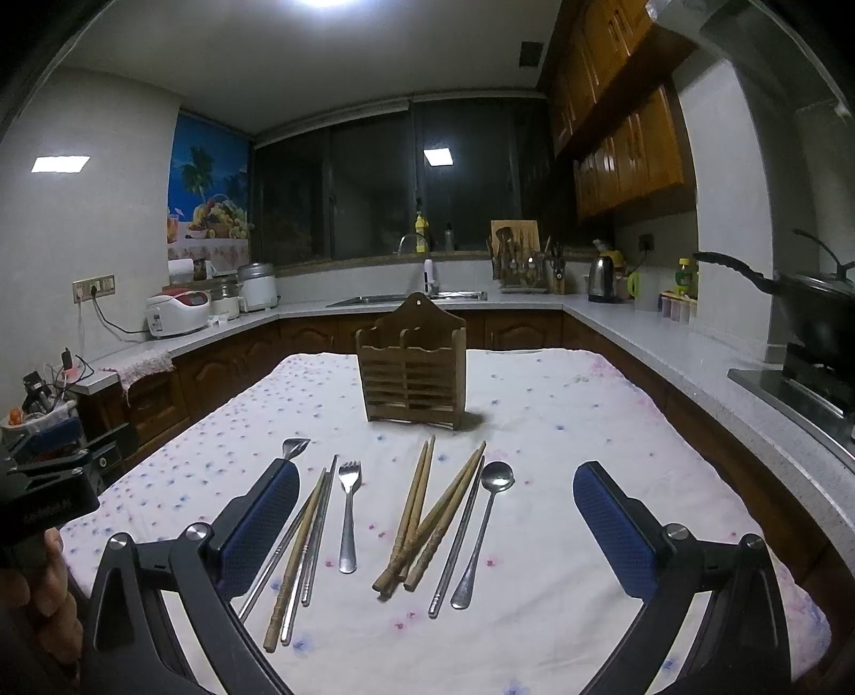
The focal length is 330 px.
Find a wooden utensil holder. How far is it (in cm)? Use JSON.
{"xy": [411, 358], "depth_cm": 43.8}
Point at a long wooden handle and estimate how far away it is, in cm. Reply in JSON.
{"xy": [417, 573], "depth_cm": 21.6}
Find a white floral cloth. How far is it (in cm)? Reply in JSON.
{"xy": [548, 614], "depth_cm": 17.0}
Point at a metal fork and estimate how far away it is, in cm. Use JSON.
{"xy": [348, 471], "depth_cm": 35.2}
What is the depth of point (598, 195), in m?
1.35
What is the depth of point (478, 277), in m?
1.86
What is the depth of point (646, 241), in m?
1.38
